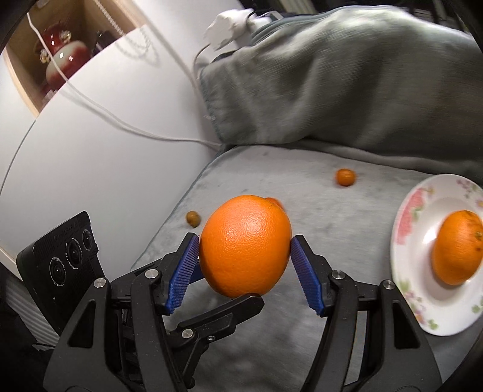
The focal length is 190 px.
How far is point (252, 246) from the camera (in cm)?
10.3
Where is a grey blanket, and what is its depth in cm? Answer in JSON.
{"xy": [383, 86], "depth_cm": 14.5}
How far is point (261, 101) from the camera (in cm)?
29.0
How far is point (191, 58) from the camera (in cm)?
34.1
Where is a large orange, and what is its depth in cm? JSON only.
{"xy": [245, 237], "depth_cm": 10.5}
